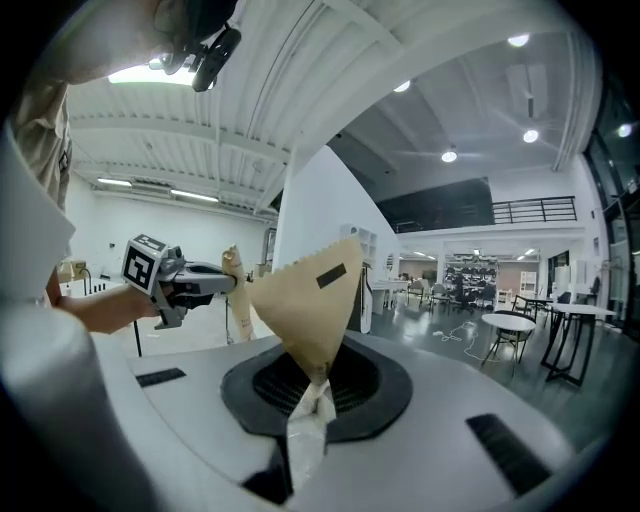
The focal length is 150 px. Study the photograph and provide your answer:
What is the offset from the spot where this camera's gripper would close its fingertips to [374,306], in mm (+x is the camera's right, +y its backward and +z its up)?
(1194, -3215, -1181)

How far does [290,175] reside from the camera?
1.63 meters

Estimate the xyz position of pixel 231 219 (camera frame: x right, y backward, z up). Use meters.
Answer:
(-2.934, -4.312, 1.092)

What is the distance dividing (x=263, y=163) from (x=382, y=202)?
712.3cm

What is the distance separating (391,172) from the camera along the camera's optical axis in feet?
22.70

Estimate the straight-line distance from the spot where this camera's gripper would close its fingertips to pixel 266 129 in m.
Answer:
2.35

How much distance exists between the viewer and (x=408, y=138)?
4.71 meters

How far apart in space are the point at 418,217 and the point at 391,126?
4497 millimetres

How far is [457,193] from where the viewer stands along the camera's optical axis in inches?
208.13

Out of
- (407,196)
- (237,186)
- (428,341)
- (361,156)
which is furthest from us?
(407,196)

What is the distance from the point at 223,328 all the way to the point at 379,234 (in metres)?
4.18

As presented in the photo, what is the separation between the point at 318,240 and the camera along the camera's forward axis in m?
2.84

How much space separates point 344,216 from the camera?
3272 mm

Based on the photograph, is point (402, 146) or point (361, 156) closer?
point (402, 146)

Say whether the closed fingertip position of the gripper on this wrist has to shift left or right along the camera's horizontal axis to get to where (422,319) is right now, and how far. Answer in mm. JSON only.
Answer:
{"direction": "right", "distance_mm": 2247}

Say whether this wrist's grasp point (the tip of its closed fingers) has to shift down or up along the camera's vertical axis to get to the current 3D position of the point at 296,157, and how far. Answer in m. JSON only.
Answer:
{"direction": "up", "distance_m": 1.229}

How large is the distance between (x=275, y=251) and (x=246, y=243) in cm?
354.2

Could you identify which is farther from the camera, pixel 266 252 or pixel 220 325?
pixel 266 252

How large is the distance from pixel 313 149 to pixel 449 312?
5.06 m

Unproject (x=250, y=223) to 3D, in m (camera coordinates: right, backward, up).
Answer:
(-2.416, -4.650, 1.001)

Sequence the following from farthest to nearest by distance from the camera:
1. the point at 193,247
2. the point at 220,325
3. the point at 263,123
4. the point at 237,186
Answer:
the point at 193,247, the point at 237,186, the point at 220,325, the point at 263,123

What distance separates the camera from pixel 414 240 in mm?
6002

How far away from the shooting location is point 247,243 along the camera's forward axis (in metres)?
4.61

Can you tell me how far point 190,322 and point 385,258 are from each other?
478.7 centimetres

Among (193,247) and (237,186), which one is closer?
(237,186)

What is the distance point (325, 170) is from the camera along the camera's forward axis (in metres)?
2.96

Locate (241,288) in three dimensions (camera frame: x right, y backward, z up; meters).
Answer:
(-0.149, -0.251, -0.063)
